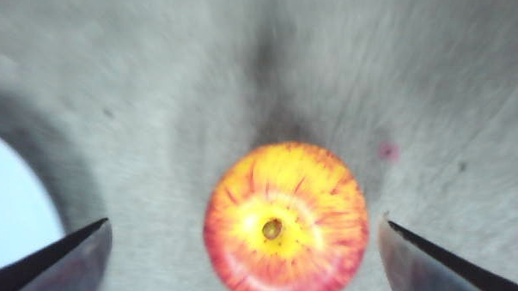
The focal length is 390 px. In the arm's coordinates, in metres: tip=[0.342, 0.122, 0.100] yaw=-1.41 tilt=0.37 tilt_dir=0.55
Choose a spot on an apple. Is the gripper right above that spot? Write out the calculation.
Apple: pixel (286, 230)
Where the gripper would land: (258, 215)
Offset right in the image ~ 0.012 m
Offset up in the image ~ -0.006 m
Image right, in the arm's axes = (cos(yaw), sin(yaw)) = (cos(-1.41), sin(-1.41)) = (0.160, -0.987)
Image up, in the arm's axes = (-sin(yaw), cos(yaw)) = (0.987, 0.160)
Move = offset right * image right + offset up * image up = 0.012 * (0.160, -0.987) + (-0.006) * (0.987, 0.160) = (-0.004, -0.013) m
New position = tip + move = (0.342, 0.122) + (-0.004, -0.013) = (0.338, 0.109) m
Length of the move = sqrt((-0.004)**2 + (-0.013)**2) = 0.014 m
Lined up (within 0.02 m)? 0.014 < 0.02, so yes
